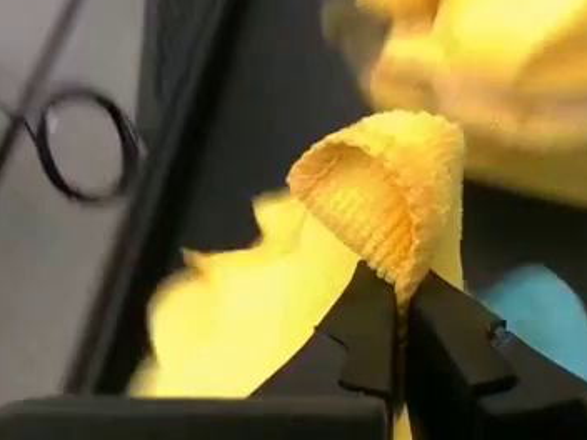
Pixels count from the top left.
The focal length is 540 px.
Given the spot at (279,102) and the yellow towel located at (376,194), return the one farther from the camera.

the spot at (279,102)

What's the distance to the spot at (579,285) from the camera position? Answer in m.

0.239 m

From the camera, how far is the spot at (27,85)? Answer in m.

1.717 m

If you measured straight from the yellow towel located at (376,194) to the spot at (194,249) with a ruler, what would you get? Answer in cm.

22.1 cm

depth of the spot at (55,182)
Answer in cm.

119.3 cm

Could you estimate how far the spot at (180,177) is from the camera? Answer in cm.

33.1 cm

